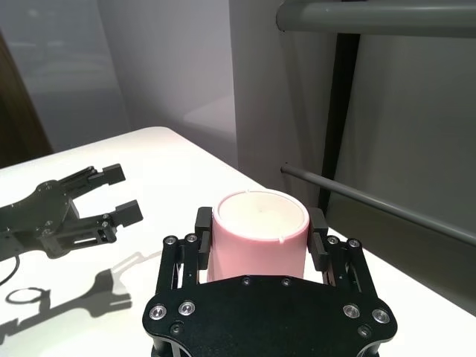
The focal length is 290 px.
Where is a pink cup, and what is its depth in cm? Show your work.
Location: (260, 224)
Edge pixels: (213, 232), (305, 241)
Size in the image = √((305 - 213)² + (241 - 232)²) = 92 px
Physical size ≈ 5.2 cm
Depth = focal length × physical size / size in the image = 290 × 5.2 / 92 = 16.4 cm
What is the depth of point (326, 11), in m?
0.498
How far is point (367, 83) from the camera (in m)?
0.730
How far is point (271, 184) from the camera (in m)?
0.764
